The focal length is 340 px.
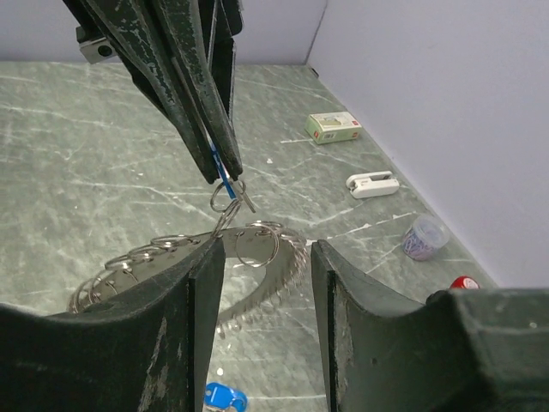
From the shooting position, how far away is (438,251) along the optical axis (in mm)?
595

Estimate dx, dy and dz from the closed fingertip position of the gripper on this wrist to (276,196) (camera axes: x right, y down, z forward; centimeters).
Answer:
(-0.4, -2.8, 41.7)

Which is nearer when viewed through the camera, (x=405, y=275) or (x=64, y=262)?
(x=64, y=262)

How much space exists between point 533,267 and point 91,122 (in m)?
0.77

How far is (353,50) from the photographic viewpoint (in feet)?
2.58

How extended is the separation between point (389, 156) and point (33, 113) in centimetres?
67.6

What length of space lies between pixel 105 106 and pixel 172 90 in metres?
0.56

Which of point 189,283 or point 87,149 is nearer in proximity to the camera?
point 189,283

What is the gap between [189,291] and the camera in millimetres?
95

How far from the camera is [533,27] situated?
0.49 meters

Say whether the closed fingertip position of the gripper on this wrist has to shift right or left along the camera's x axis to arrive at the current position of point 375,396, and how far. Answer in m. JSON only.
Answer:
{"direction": "right", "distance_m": 0.021}

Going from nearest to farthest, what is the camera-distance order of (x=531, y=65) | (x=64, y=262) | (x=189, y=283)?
(x=189, y=283) < (x=64, y=262) < (x=531, y=65)

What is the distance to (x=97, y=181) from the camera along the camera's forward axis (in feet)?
1.59

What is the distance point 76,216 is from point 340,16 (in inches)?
28.21

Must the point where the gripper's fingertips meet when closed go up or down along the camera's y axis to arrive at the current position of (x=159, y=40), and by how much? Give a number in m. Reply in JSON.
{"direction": "up", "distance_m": 0.073}

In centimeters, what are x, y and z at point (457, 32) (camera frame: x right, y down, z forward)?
(30.7, -29.8, 58.0)

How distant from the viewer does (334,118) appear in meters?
0.71

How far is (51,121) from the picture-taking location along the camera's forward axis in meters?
0.53

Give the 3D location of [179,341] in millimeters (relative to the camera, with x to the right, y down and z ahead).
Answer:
(-26, 35, 85)

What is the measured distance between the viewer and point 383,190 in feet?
2.08

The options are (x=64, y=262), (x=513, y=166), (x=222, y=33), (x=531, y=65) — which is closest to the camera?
(x=222, y=33)

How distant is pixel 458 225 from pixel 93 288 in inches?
24.53

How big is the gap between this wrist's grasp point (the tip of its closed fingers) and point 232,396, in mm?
282

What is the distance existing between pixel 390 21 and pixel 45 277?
29.16 inches

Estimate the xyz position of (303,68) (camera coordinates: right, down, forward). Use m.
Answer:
(0.059, -0.360, 0.895)

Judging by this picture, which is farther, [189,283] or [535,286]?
[535,286]

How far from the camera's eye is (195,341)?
9.8 centimetres
